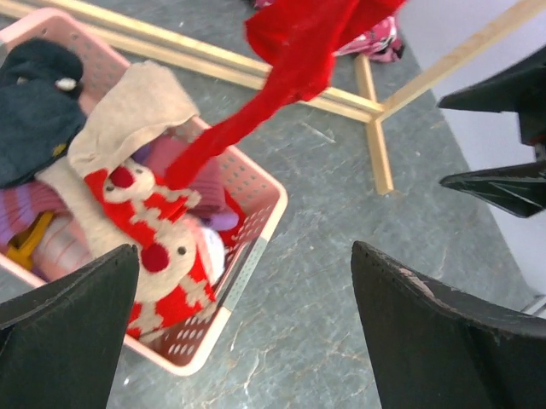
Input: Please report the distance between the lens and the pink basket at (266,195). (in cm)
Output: 40.2 cm
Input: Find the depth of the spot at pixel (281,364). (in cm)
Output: 41.3 cm
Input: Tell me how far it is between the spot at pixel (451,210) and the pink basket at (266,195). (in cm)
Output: 43.7 cm
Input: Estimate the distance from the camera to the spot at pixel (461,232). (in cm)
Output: 68.0 cm
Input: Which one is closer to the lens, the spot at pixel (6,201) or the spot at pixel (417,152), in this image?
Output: the spot at pixel (6,201)
